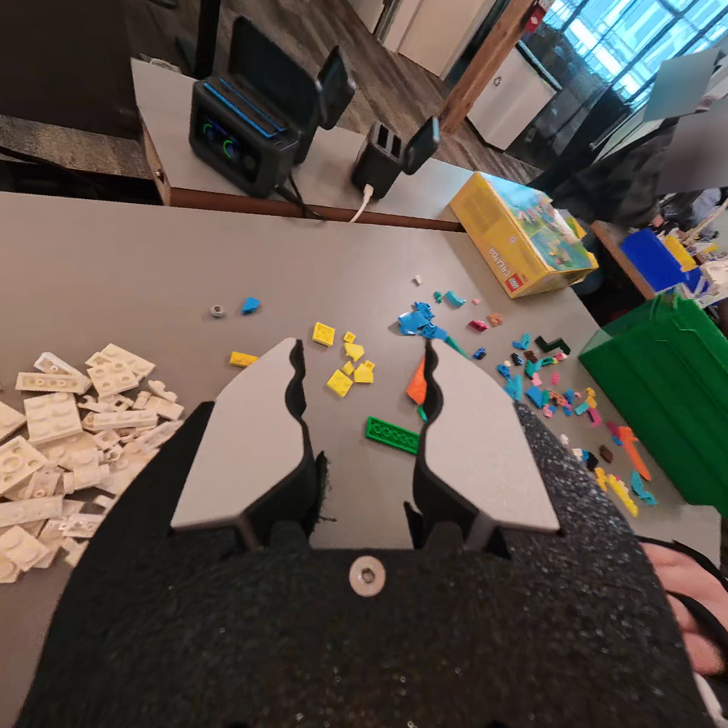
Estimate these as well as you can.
Which is the closer of the two, the spot at pixel column 360, row 382 or the green bin at column 669, row 394? Use a full sentence. Answer: Between the spot at pixel column 360, row 382 and the green bin at column 669, row 394, the lens is nearest to the spot at pixel column 360, row 382.
hey which is further back, the green plate at column 392, row 435 or the yellow box at column 520, row 236
Use a full sentence. Answer: Between the green plate at column 392, row 435 and the yellow box at column 520, row 236, the one lying at greater depth is the yellow box.
How far does the camera sit from the grey table at column 118, row 276? Give it in centimetres. Use a full sentence. Answer: Relative to the camera, the grey table at column 118, row 276 sits at a depth of 18.7cm.
Estimate the distance from the camera to the spot at pixel column 352, row 461. Give it in centimetres. Use a full sentence. Answer: The spot at pixel column 352, row 461 appears at a camera distance of 21.2cm.
Please give distance of the green bin at column 669, row 394 from the grey table at column 118, row 276. Give it in centimetres. Use a full sentence. Answer: Taking depth into account, the green bin at column 669, row 394 and the grey table at column 118, row 276 are 62.5cm apart.
What's the depth to the spot at pixel column 101, row 113? Give it in centimetres. Use a full sentence. Answer: The spot at pixel column 101, row 113 lies at roughly 23.8cm from the camera.
What is the distance between the camera and the spot at pixel column 298, row 389? Give it in centimetres. Use a full sentence. Answer: Along the camera's viewing axis, the spot at pixel column 298, row 389 is 10.2cm out.
